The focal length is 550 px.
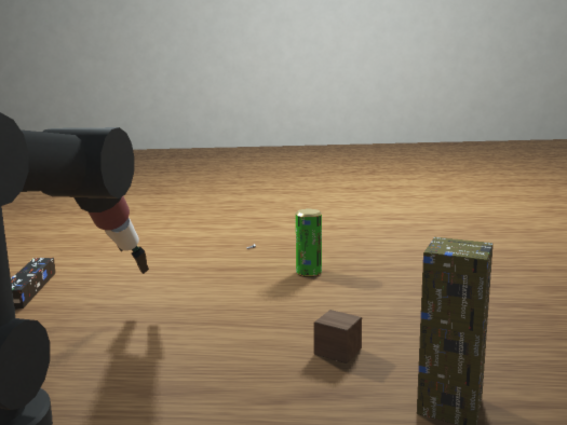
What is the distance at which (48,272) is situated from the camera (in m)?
1.11

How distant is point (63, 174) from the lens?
2.138ft

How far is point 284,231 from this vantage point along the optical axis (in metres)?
1.47

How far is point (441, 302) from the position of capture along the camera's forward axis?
64.0cm

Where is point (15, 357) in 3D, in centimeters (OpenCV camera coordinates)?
(-29.1, 15.8, 57.2)

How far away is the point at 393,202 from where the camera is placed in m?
1.79

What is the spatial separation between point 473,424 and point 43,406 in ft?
1.64

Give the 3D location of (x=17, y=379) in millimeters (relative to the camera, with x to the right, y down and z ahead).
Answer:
(-291, 183, 577)

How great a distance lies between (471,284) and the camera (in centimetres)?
62.1

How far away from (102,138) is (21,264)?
67.8 centimetres

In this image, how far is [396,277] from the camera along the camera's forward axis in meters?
1.13

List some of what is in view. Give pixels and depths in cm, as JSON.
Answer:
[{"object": "can", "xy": [309, 243], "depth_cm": 111.4}, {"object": "block", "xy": [338, 336], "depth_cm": 79.4}, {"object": "box", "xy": [31, 279], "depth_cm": 102.0}]

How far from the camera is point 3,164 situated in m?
0.54
